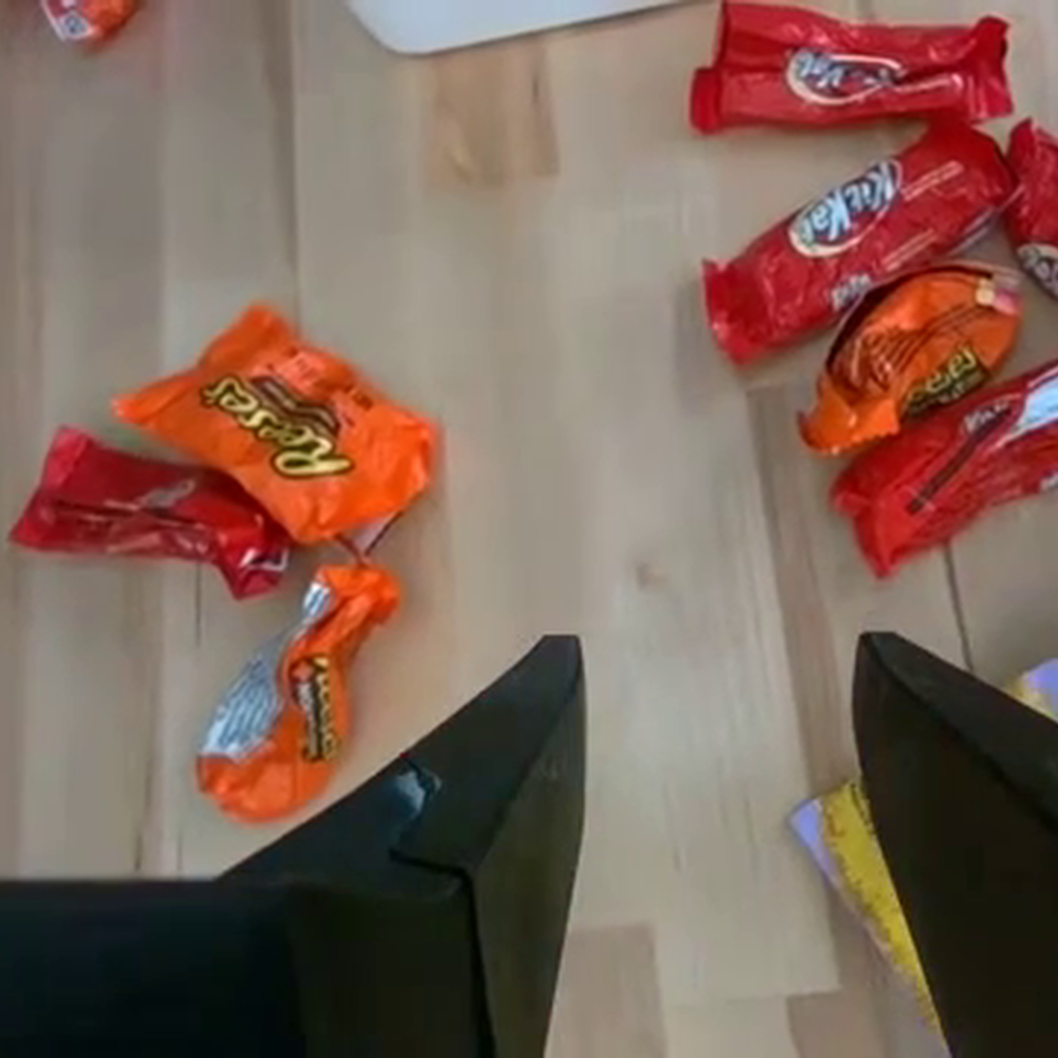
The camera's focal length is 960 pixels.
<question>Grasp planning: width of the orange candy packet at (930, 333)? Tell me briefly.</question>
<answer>The span of the orange candy packet at (930, 333) from edge to edge is 1.3 inches.</answer>
